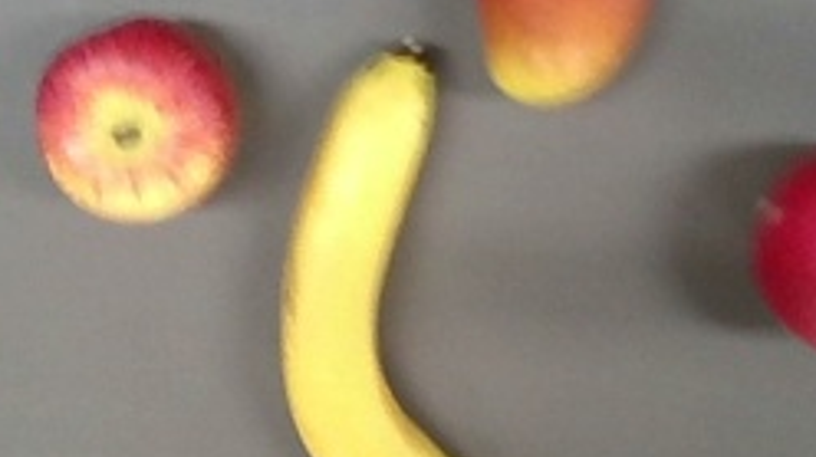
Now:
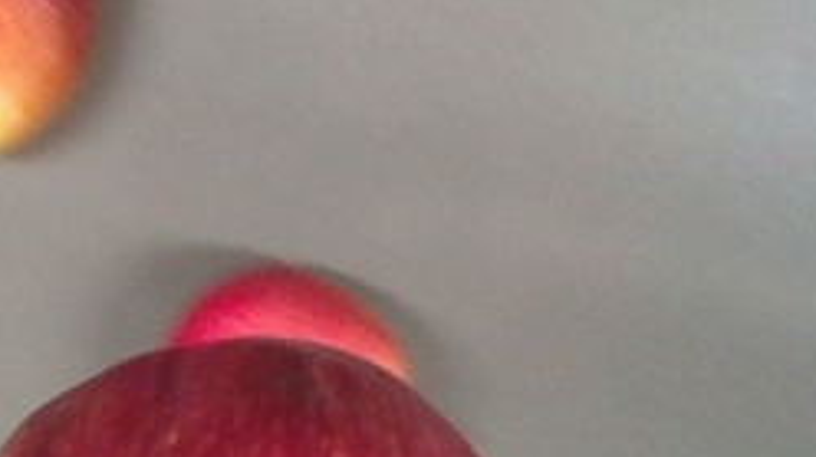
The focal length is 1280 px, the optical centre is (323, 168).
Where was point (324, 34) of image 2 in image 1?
out of view
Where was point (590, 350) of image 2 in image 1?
out of view
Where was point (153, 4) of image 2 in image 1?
out of view
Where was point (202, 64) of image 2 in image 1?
out of view
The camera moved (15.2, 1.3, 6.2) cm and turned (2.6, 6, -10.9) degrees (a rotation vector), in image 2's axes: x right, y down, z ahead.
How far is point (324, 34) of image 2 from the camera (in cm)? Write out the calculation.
In image 1: out of view, so can't triangulate
Estimated depth ≈ 42.6 cm
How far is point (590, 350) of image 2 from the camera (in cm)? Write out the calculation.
In image 1: out of view, so can't triangulate
Estimated depth ≈ 44.1 cm
